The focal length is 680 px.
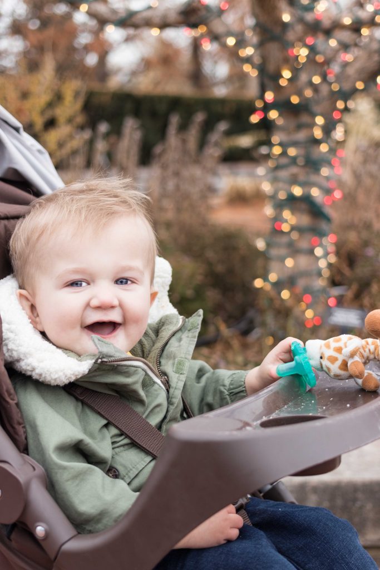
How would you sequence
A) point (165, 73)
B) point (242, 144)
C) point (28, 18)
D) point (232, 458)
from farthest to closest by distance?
point (165, 73) → point (242, 144) → point (28, 18) → point (232, 458)

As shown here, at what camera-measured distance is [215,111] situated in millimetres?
16188

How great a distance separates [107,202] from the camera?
1646mm

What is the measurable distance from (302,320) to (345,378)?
2443mm

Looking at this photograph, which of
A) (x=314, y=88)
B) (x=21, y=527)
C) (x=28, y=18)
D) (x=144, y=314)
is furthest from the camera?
(x=28, y=18)

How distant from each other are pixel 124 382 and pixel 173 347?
0.27 metres

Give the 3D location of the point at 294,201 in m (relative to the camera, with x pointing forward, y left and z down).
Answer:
(4.06, -0.63, -0.50)

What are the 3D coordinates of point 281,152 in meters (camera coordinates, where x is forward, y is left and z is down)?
(4.05, -0.55, -0.79)

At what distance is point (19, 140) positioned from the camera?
6.78 feet

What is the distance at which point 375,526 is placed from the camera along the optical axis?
2.60 metres

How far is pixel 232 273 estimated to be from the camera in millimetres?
5164

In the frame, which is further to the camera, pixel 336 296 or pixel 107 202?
pixel 336 296

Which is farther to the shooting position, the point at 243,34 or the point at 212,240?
the point at 212,240

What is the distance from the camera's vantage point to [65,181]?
5.27 metres

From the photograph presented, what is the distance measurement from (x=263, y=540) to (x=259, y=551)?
0.06 m

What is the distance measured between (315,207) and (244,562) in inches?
113

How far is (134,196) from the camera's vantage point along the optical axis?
1779 mm

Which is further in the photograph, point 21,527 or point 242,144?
point 242,144

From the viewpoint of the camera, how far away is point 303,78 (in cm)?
397

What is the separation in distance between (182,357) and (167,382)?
8 centimetres

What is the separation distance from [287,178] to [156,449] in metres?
2.83

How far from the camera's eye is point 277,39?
3.84m

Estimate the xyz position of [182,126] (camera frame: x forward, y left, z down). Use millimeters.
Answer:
(15781, 182, -3698)
